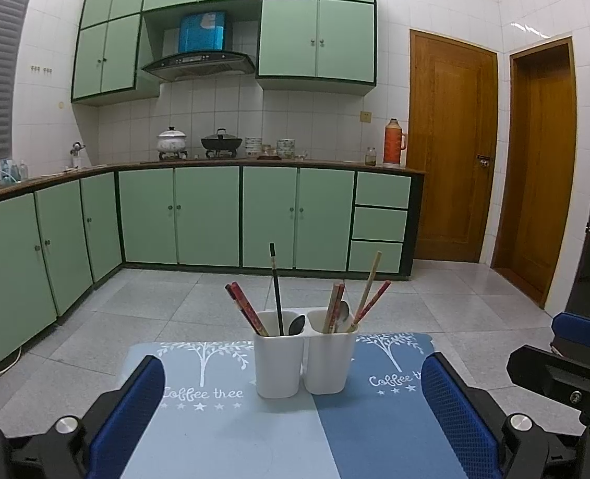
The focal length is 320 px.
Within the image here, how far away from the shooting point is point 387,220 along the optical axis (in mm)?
2074

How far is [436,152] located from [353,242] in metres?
1.162

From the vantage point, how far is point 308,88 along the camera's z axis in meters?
2.231

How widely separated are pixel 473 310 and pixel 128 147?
2.978 metres

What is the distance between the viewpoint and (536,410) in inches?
35.87

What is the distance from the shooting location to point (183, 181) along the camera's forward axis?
2033 mm

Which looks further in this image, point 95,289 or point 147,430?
point 95,289

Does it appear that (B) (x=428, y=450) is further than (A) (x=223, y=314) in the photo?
No

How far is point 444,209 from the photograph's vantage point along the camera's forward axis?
102.17 inches

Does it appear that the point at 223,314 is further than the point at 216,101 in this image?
No

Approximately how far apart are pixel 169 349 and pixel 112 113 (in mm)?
2670

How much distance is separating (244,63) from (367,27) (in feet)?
2.898

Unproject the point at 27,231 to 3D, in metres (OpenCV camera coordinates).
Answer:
(-1.278, -0.071, 1.136)

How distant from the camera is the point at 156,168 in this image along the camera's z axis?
200.7 cm

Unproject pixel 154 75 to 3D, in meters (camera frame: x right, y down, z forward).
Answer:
(-1.064, -1.285, 2.061)

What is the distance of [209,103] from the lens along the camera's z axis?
237.0 centimetres

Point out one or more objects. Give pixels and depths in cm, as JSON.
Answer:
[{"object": "blue two-tone mat", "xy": [272, 478], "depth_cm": 30.4}]

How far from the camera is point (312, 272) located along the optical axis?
2.194 m
